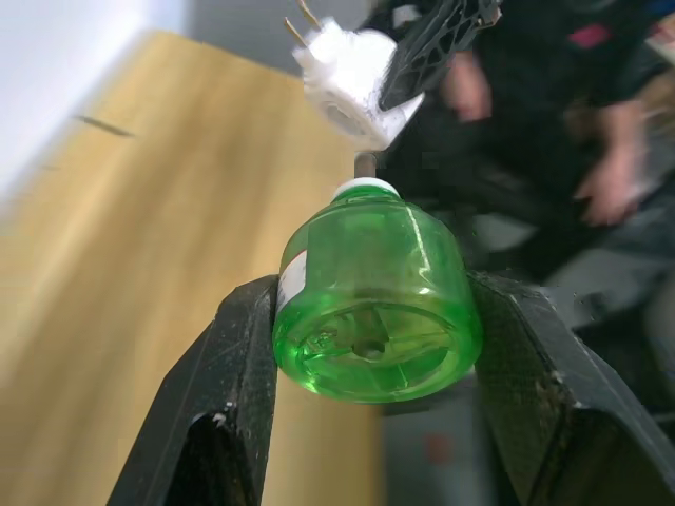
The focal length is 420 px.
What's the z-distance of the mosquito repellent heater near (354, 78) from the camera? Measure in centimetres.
~17.7 cm.
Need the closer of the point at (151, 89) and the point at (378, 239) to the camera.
The point at (378, 239).
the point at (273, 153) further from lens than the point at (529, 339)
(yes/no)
Yes.
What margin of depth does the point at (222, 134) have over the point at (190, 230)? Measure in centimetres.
~9.0 cm.
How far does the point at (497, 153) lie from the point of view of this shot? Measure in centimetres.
~90.1 cm.
